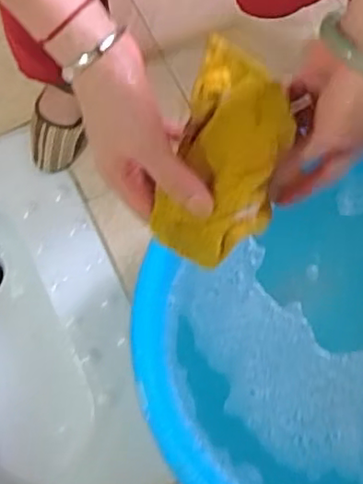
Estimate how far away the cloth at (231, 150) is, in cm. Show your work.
Edge pixels: (262, 65), (193, 263)
Actual span ≈ 13.9 cm
Apparent span = √((262 - 193)² + (263 - 65)²) = 210 px
Focal length ≈ 630 px
Depth = focal length × actual span / apparent span = 630 × 13.9 / 210 = 41.7 cm
